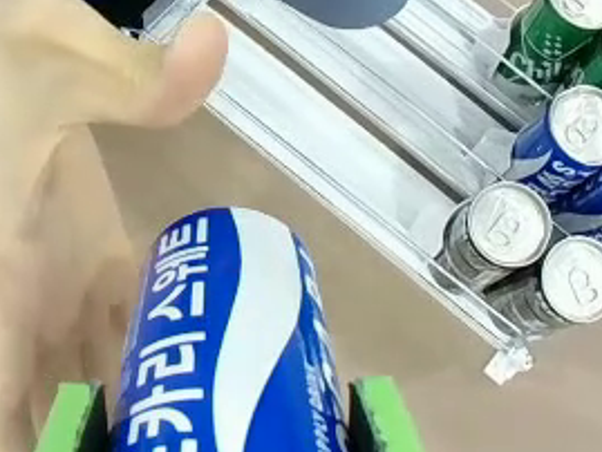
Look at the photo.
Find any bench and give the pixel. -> No bench in view, so I can't say.
